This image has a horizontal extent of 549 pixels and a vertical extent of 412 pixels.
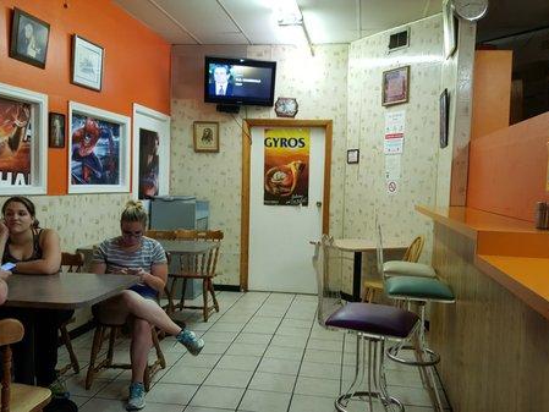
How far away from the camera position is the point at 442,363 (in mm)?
3353

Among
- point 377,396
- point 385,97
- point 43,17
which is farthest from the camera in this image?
point 385,97

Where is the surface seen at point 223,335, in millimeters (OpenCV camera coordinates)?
(-423, 1067, 4285)

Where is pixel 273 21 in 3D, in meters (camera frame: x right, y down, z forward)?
(-0.01, -1.76, 4.97)

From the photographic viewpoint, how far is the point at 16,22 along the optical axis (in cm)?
324

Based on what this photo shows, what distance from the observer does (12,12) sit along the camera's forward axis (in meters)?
3.22

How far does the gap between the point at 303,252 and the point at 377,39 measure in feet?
7.91

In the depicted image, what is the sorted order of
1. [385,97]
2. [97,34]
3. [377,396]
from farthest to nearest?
1. [385,97]
2. [97,34]
3. [377,396]

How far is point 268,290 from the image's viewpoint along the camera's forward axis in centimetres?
603

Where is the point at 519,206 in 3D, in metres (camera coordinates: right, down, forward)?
(1.13, 0.00, 2.42)

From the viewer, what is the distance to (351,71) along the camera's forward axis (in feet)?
18.4

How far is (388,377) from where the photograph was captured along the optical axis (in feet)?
11.5

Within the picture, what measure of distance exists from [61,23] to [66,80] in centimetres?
40

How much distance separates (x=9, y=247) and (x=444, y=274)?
2.68 meters

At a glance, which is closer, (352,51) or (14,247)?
(14,247)

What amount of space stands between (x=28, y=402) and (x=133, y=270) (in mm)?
1484

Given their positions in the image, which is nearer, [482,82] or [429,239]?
[482,82]

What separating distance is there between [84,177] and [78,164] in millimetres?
138

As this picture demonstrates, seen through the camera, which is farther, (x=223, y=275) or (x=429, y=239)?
(x=223, y=275)

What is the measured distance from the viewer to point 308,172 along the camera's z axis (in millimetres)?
5836

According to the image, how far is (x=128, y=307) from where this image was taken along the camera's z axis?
3.05 meters

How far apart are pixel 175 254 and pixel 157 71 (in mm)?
2084

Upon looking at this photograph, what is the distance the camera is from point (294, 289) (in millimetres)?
5983
